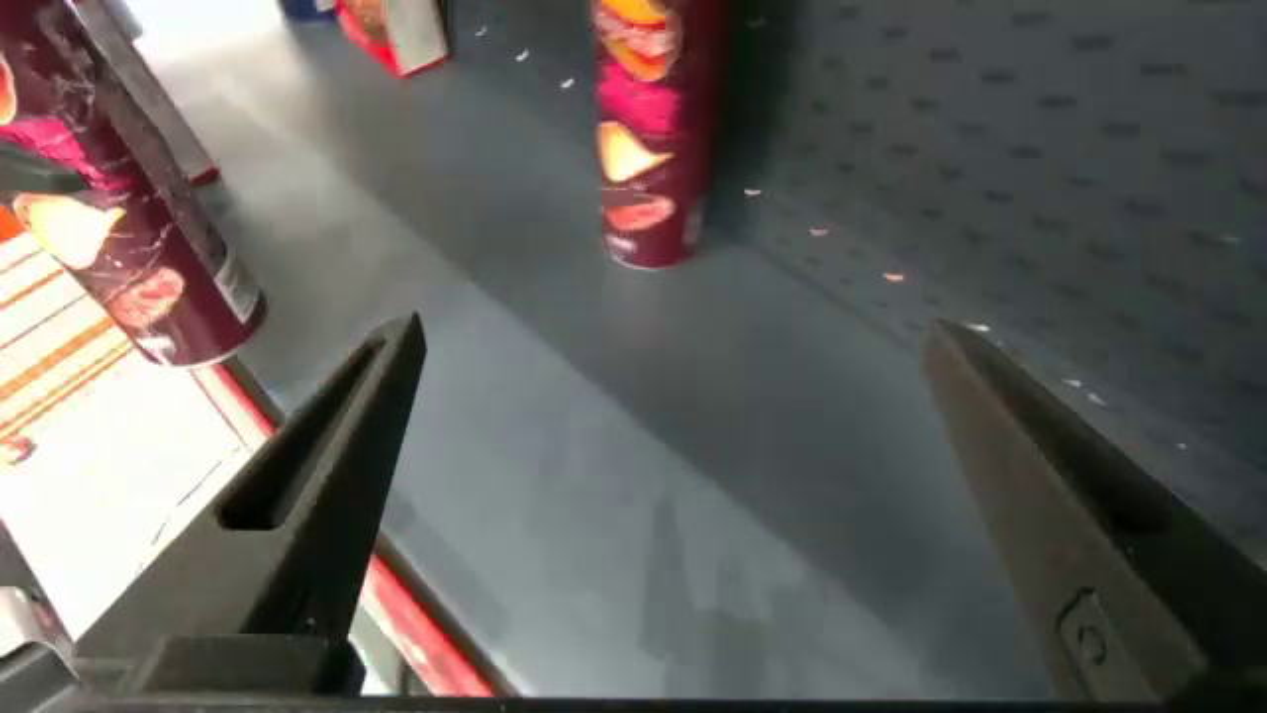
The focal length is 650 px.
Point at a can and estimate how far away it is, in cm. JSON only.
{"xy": [662, 36], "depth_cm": 29.7}
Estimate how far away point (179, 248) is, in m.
0.287
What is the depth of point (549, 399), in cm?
39.0
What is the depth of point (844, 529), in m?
0.348
